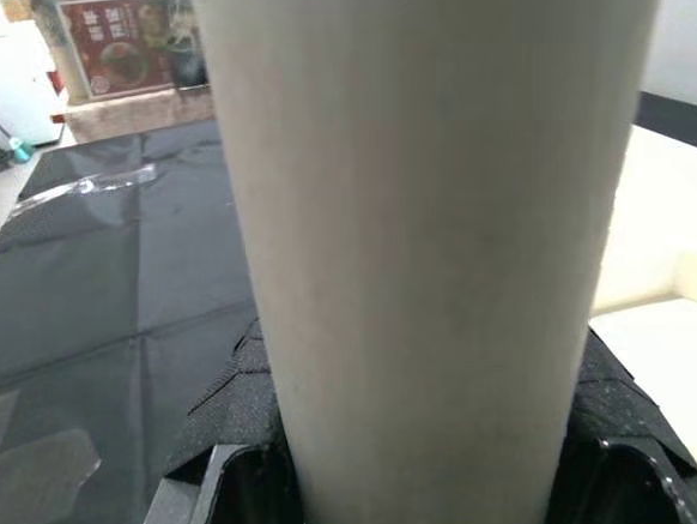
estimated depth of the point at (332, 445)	0.057 metres
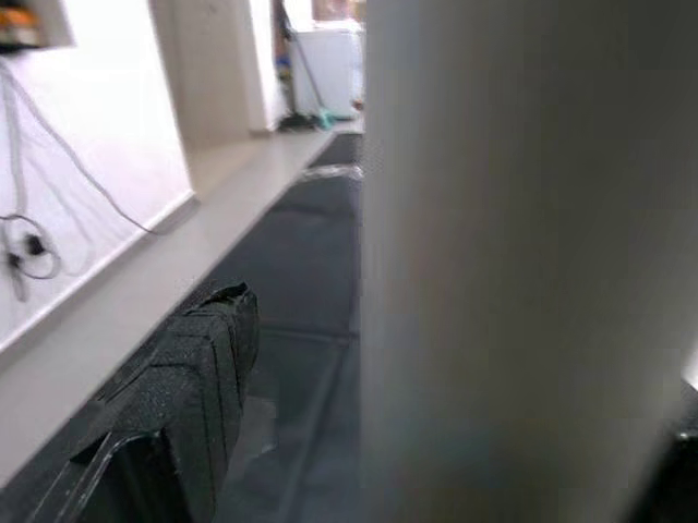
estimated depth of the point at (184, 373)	0.069 metres
